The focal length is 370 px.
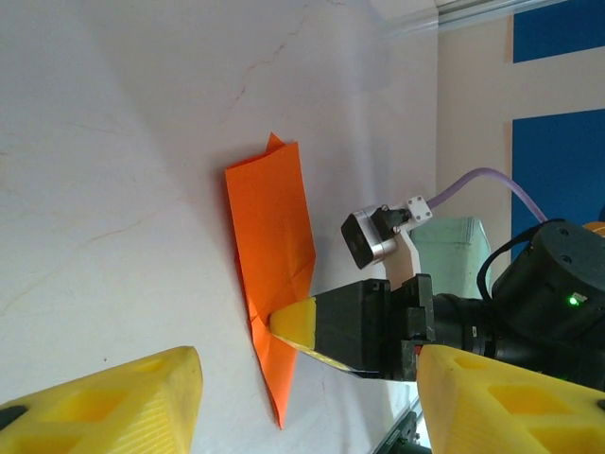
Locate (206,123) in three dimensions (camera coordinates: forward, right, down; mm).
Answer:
(215, -56, -60)

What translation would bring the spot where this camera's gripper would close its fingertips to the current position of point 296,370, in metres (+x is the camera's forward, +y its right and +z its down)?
(0.205, -0.007, 0.081)

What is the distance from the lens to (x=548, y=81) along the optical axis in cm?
68.7

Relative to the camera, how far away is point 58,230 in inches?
5.83

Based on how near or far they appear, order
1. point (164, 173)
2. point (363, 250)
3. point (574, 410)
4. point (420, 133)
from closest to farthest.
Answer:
point (574, 410) → point (164, 173) → point (363, 250) → point (420, 133)

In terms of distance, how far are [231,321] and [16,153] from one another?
0.473 ft

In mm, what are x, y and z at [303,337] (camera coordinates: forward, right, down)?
(240, 1, 71)

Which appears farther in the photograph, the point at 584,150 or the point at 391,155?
the point at 584,150

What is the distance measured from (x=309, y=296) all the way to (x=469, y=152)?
587mm

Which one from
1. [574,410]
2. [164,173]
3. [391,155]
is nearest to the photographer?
[574,410]

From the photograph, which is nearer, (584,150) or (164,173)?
(164,173)

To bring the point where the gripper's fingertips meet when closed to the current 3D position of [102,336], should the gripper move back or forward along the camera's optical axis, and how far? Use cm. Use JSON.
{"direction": "forward", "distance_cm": 7.0}

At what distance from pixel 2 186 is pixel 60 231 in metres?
0.025

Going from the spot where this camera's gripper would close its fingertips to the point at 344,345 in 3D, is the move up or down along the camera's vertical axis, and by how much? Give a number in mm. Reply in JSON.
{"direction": "down", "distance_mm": 42}

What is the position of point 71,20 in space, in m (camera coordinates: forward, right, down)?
(0.152, -0.096, -0.085)

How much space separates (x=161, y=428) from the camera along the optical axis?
0.072 m

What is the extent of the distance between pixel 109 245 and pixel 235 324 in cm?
10.0

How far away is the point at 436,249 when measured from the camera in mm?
533

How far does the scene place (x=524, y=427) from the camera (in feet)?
0.190

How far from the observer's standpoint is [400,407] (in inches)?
20.96

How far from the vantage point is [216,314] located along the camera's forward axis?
0.223m

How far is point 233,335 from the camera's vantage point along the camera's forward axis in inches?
9.29

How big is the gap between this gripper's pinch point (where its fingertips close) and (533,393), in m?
0.049

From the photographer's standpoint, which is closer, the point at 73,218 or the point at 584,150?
the point at 73,218

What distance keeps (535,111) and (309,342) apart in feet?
2.283

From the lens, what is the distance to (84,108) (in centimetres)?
15.7

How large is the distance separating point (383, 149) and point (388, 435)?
376 millimetres
